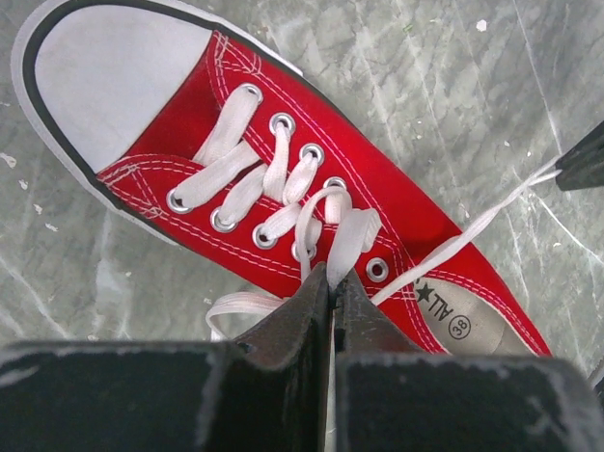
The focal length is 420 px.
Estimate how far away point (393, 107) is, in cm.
22.0
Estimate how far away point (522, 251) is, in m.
0.256
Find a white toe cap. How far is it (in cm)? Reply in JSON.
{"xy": [121, 52], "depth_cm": 13.7}
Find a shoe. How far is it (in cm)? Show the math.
Position in the image: (179, 119)
Edge pixels: (13, 55), (486, 260)
Size in the image = sqrt((486 - 13)^2 + (260 - 55)^2) = 516 px
Actual size ≈ 18.9 cm
Depth = focal length * actual size / size in the image = 420 * 18.9 / 516 = 15.4 cm
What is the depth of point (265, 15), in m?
0.195
